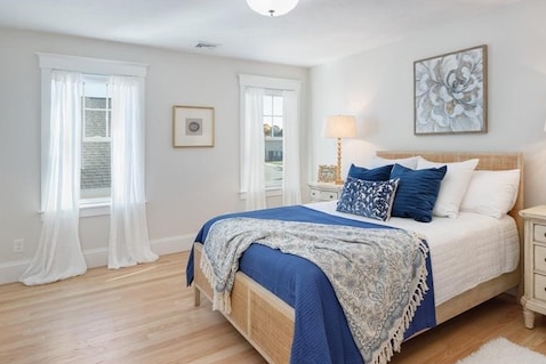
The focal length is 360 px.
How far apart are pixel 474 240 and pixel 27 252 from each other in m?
4.02

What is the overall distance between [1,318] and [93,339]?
2.93ft

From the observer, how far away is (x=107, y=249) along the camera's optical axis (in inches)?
161

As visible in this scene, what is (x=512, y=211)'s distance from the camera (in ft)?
9.21

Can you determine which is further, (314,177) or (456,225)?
(314,177)

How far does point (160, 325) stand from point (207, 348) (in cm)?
51

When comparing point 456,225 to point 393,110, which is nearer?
point 456,225

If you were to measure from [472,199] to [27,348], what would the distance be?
3.31m

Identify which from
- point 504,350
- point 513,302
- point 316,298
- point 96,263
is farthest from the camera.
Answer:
point 96,263

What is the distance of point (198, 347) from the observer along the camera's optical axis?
238cm

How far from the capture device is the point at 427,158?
11.3ft

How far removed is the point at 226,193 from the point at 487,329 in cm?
325

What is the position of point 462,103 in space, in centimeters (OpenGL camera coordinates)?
(174, 72, -322)

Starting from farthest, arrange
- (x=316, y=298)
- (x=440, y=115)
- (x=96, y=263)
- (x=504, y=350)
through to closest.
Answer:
(x=96, y=263) → (x=440, y=115) → (x=504, y=350) → (x=316, y=298)

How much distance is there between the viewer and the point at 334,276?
1752 mm

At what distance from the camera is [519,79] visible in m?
2.83

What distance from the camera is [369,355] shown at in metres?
1.78

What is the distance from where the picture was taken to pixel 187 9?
3033mm

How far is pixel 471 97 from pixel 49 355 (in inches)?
147

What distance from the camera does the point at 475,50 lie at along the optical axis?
3083mm

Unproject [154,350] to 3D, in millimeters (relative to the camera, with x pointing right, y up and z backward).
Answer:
(-739, -1066, -2362)

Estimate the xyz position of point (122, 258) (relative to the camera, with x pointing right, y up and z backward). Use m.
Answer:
(-1.62, -0.83, -4.10)

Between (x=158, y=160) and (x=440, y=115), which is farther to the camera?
(x=158, y=160)
